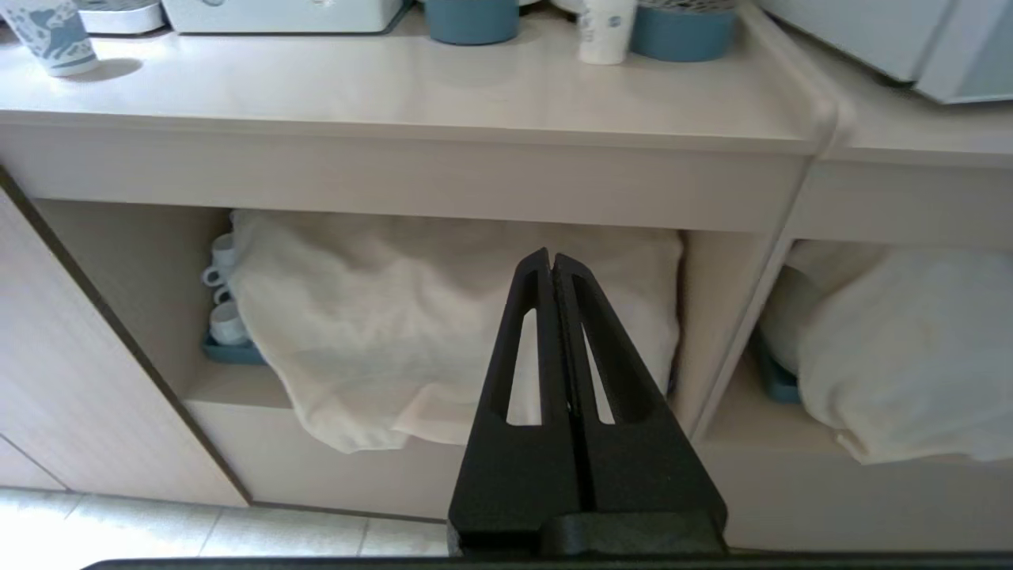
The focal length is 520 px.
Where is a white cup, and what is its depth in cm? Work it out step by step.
Location: (230, 335)
Opposite edges: (218, 305), (233, 345)
Size in pixels = √((233 - 218)² + (345 - 305)²) = 43 px
Actual size ≈ 7.2 cm
Depth = focal length · actual size / size in pixels = 520 · 7.2 / 43 = 87.1 cm
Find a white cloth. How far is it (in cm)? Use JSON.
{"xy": [370, 291], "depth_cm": 78.0}
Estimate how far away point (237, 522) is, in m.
1.075
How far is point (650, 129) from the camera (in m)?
0.456
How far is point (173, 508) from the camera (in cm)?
109.8
